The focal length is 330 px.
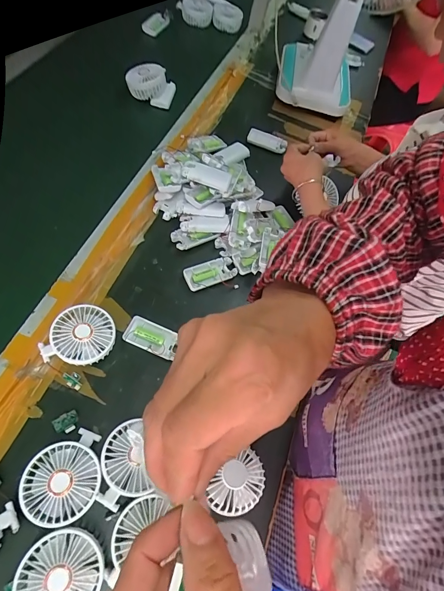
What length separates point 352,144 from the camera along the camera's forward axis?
26.71 inches

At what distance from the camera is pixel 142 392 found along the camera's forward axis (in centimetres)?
49.6

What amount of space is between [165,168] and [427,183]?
497 millimetres

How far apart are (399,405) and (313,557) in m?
0.29

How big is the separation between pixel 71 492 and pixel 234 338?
0.38 m

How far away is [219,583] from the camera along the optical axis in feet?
0.42

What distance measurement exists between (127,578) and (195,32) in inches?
51.52

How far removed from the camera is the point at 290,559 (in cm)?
47.6

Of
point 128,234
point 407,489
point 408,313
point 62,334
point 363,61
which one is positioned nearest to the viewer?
point 407,489

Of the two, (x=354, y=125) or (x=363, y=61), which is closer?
(x=354, y=125)

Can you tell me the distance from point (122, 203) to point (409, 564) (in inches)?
25.50

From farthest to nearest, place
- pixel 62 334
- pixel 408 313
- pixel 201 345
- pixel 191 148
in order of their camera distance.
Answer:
pixel 191 148 > pixel 408 313 > pixel 62 334 > pixel 201 345

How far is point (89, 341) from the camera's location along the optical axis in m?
0.48

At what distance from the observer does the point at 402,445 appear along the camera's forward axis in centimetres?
26.2

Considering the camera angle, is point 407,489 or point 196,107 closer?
point 407,489

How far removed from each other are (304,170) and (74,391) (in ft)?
1.75

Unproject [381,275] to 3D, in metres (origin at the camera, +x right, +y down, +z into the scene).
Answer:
(0.091, -0.012, 0.186)

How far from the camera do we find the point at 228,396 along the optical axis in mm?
132

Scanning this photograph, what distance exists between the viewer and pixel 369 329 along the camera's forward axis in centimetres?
20.1

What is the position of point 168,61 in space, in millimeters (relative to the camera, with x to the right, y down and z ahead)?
(-167, -729, 1026)

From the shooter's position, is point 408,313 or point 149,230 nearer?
point 408,313

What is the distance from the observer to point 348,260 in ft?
0.60

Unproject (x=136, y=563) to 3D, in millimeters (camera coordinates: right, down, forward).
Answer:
(-35, 111, 136)
